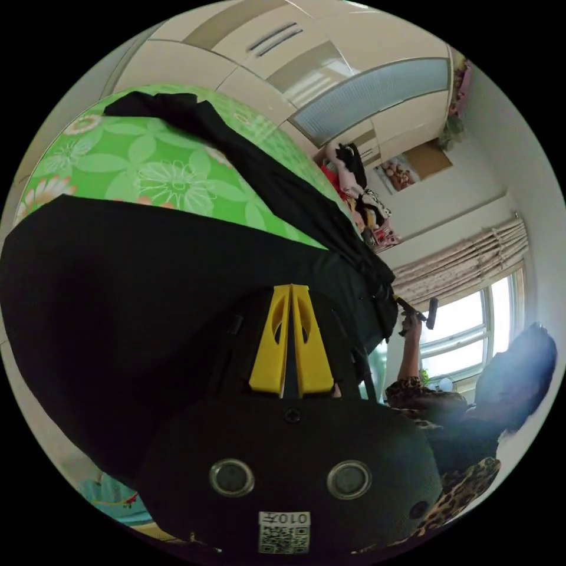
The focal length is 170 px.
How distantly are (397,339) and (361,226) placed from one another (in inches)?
75.63

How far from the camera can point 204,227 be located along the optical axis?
16.2cm

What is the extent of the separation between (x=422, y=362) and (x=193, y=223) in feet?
12.38

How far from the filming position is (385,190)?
1998 mm

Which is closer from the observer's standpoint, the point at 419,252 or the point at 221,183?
the point at 221,183

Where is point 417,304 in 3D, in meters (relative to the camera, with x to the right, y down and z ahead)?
(1.912, 0.224, 1.921)

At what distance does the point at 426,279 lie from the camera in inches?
66.64

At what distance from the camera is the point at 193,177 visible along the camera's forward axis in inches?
6.59

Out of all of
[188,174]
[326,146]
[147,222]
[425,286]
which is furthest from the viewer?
[425,286]

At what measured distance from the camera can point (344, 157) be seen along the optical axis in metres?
1.10

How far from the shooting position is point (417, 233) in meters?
1.88

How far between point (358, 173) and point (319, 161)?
0.39 m

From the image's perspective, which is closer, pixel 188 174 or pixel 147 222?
pixel 147 222

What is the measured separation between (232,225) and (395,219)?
271.4 cm

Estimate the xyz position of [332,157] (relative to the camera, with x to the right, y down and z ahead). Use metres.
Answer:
(0.418, -1.152, 1.150)

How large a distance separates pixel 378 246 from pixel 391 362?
1996mm

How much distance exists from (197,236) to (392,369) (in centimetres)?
337.6

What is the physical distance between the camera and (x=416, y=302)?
1.92 metres

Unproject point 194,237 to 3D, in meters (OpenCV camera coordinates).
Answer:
(-0.092, -0.052, 0.149)

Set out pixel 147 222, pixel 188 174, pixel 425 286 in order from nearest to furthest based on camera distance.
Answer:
1. pixel 147 222
2. pixel 188 174
3. pixel 425 286

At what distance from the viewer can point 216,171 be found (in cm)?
20.0

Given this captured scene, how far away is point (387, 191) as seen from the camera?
6.511 ft

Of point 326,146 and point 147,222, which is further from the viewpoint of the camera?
point 326,146
